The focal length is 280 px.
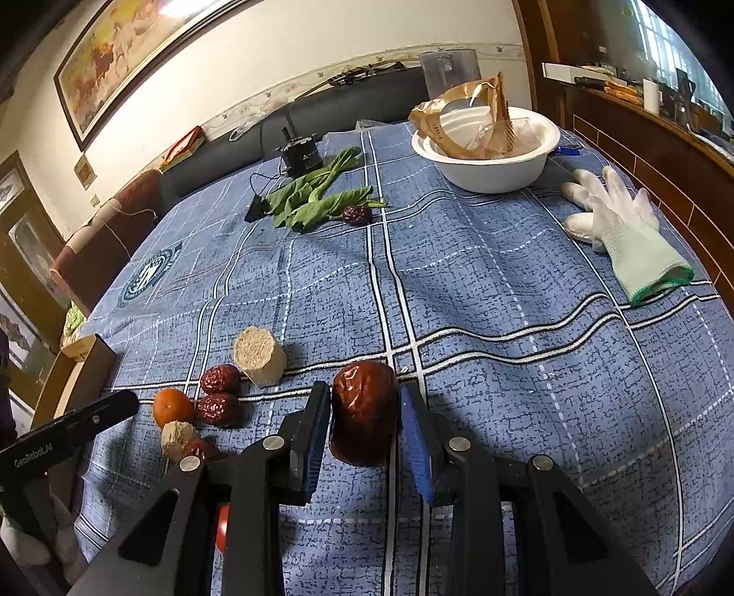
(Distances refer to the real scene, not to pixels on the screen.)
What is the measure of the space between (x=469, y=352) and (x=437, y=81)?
1.184ft

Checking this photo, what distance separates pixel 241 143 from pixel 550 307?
139.9 centimetres

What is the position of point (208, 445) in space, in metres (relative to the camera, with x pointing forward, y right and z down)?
(0.123, -0.083, 0.070)

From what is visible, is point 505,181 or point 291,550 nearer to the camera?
point 291,550

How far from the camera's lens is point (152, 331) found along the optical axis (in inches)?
9.41

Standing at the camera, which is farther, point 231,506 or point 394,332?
point 394,332

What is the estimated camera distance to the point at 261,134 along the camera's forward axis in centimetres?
102.9

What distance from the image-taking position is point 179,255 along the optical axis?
0.353 m

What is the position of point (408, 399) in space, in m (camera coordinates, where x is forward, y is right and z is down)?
(0.105, 0.018, 0.032)

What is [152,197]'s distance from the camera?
1.289m

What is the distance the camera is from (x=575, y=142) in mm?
250

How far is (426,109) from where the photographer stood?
0.197m

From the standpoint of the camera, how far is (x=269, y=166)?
0.495 m

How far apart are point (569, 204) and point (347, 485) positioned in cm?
27.0

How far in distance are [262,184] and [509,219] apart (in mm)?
411

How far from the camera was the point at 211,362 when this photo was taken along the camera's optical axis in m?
0.186

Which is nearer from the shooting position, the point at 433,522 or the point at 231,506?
the point at 231,506
